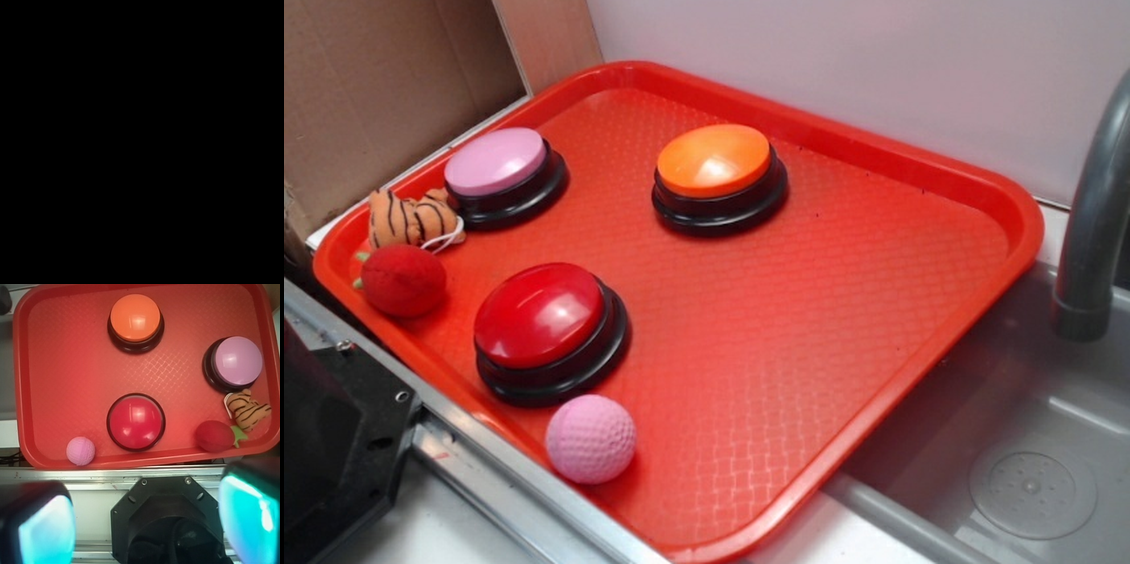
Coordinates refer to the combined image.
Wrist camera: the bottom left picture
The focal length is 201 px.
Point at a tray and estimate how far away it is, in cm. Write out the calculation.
Position in the image: (79, 388)
Edges: (16, 381), (278, 356)
Size in the image = √((278 − 16)² + (381 − 356)²) = 263 px
Physical size ≈ 41.2 cm
Depth = focal length × physical size / size in the image = 201 × 41.2 / 263 = 31.5 cm
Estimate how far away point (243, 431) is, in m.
0.299
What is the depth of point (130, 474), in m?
0.288
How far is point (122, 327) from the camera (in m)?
0.292
